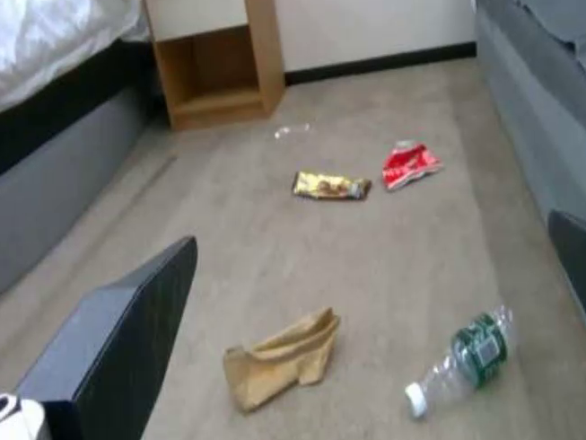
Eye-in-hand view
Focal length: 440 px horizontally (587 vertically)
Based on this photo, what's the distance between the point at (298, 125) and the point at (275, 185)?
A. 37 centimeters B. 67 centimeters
A.
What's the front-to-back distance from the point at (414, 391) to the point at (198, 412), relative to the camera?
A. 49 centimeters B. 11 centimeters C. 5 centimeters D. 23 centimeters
B.
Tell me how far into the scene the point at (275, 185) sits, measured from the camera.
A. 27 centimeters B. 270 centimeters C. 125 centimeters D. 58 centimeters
C.
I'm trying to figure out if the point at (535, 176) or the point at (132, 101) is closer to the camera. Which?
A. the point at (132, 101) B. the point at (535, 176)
B.
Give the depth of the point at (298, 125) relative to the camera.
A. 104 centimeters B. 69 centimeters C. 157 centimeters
C.
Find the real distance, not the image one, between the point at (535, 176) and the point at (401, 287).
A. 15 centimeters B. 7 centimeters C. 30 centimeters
C.
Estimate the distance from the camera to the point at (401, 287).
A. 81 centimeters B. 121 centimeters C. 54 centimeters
A.
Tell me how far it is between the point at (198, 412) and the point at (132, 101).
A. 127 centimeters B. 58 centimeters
A.
